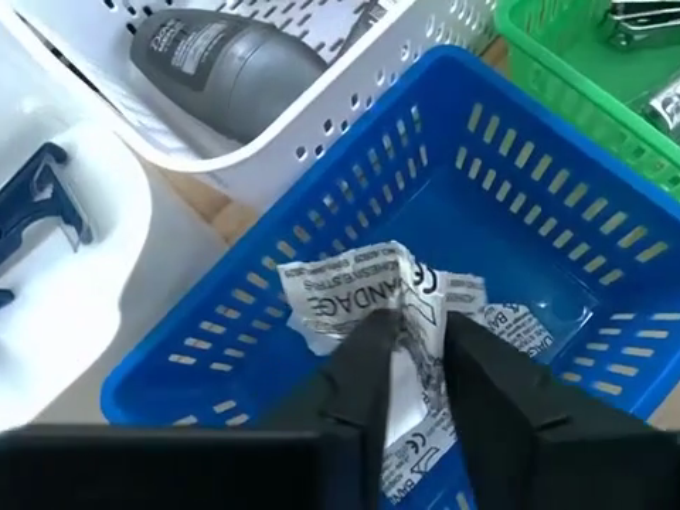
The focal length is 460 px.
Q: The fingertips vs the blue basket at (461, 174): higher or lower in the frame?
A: lower
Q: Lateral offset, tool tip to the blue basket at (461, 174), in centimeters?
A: 2.5 centimeters to the right
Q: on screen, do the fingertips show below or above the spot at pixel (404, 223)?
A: below
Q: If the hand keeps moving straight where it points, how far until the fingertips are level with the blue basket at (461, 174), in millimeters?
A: 90 millimeters
